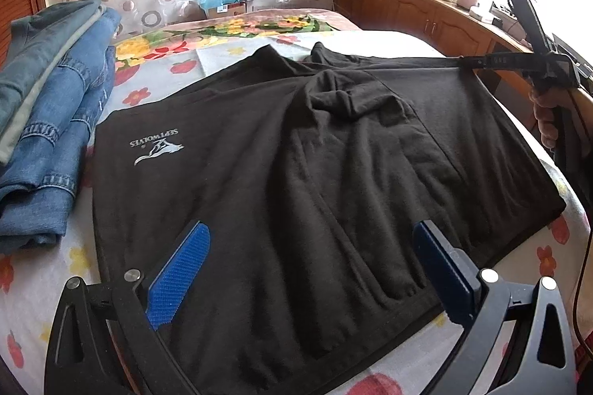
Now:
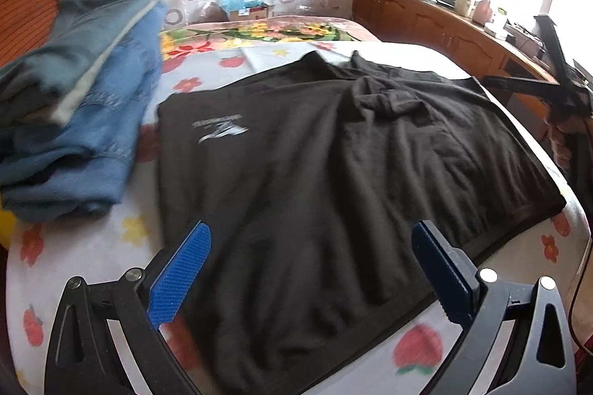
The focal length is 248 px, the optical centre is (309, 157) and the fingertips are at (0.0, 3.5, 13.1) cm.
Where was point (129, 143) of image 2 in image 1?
[71, 170]
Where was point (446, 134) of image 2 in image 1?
[422, 133]
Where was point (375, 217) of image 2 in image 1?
[317, 251]
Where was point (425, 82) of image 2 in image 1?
[400, 70]
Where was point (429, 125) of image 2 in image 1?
[401, 123]
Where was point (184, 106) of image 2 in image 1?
[121, 125]
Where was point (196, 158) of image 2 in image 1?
[130, 183]
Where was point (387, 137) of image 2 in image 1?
[345, 144]
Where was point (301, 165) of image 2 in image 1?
[234, 187]
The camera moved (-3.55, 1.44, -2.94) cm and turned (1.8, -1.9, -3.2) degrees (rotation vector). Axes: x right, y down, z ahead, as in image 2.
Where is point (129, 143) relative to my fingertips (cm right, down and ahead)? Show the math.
Match in image 1: (71, 170)
Lens distortion: too large to triangulate
Depth by eye ≈ 15.4 cm
Right of the camera ≈ -13.9 cm
Down from the camera ≈ -1.0 cm
From the fingertips = (right, down, depth) - fingertips = (-13.9, -1.0, 15.4) - (0.0, 3.5, 13.1) = (-13.9, -4.5, 2.3) cm
If I closed now, would that point be between the fingertips? no
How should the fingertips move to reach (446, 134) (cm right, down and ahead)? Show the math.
Match in image 1: (422, 133)
Lens distortion: too large to triangulate
Depth by eye ≈ 22.0 cm
Right of the camera ≈ 13.8 cm
Down from the camera ≈ -2.3 cm
From the fingertips = (right, down, depth) - fingertips = (13.8, -2.3, 22.0) - (0.0, 3.5, 13.1) = (13.8, -5.8, 8.9) cm
If I closed now, would that point be between the fingertips? no
